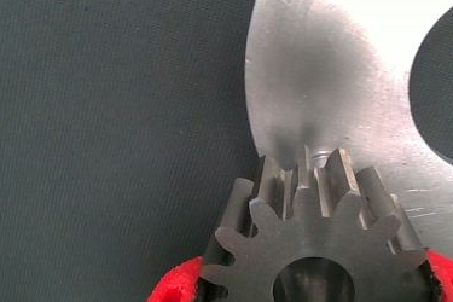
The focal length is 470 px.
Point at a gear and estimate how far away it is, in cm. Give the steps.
Pixel: (315, 284)
Edge pixels: (207, 281), (425, 256)
Span in the image = sqrt((425 - 207)^2 + (281 - 256)^2) = 219 px
True span: about 3.9 cm
Distance from the camera = focal length * true span / span in the image = 470 * 3.9 / 219 = 8.4 cm
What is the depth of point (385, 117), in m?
0.13
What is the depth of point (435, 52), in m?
0.13
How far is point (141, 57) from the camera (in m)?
0.14
